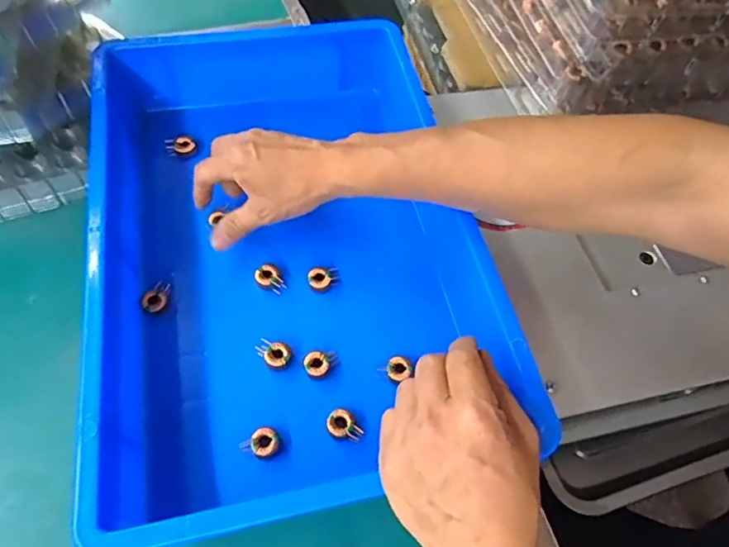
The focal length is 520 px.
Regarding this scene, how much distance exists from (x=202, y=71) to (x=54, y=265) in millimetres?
233

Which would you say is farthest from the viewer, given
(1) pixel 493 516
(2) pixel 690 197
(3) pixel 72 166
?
(3) pixel 72 166

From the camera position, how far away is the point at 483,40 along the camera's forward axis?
60.0 centimetres

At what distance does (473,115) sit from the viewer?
532 mm

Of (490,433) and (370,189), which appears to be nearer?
(490,433)

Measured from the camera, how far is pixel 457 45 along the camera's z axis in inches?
23.39

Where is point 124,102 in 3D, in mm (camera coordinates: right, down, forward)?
(-228, -163, 495)

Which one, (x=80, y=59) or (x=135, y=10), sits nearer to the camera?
(x=80, y=59)

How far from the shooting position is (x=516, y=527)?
0.892 ft

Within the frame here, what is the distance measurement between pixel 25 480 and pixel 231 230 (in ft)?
0.77

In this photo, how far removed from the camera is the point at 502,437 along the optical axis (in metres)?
0.28

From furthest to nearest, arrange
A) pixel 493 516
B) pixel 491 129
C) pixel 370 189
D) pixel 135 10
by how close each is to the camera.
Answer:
pixel 135 10 → pixel 370 189 → pixel 491 129 → pixel 493 516

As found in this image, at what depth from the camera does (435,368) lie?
12.32 inches

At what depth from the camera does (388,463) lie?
0.30 meters

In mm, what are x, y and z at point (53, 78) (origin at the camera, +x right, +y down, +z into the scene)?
(-298, -186, 500)

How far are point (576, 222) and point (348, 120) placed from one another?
0.32m

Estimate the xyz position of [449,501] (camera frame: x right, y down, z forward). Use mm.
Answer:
(45, 120, 275)

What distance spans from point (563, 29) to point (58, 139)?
19.34 inches

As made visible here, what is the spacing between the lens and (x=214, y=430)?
1.274ft

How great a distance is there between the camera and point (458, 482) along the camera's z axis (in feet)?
0.89

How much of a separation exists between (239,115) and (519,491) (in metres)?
0.45

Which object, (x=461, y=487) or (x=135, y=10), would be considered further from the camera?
(x=135, y=10)

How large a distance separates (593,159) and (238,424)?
12.11 inches
